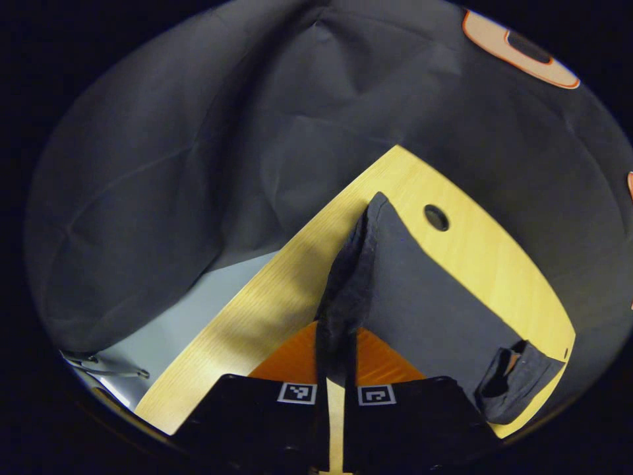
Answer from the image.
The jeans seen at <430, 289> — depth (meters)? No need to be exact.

approx. 0.22m

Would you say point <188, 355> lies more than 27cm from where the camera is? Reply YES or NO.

NO

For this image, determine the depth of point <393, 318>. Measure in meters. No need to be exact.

approx. 0.19m

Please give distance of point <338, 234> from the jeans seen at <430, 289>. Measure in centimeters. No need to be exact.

approx. 13cm

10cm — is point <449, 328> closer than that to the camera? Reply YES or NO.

NO

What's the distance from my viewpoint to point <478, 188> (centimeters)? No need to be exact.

approx. 36cm

